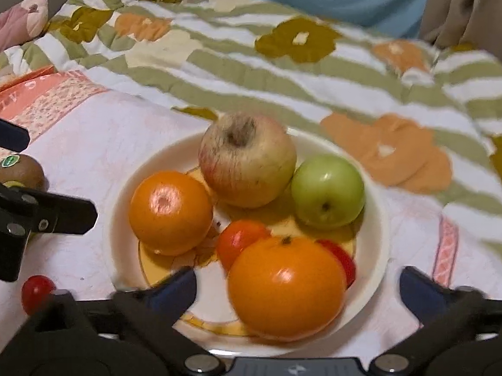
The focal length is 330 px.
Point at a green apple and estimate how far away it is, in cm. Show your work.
Position in the image: (328, 191)
Edge pixels: (320, 155), (336, 228)
Span in the image = √((336 - 320)² + (228 - 155)²) = 75 px
Real span ≈ 5.3 cm
Depth = focal length · real span / span in the image = 330 · 5.3 / 75 = 23.3 cm
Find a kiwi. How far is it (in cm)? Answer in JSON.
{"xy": [20, 168], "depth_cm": 22.3}
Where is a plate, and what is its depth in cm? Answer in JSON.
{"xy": [212, 324], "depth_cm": 18.8}
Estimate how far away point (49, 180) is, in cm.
26.0
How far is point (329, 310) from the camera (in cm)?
15.0
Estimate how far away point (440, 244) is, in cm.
24.9
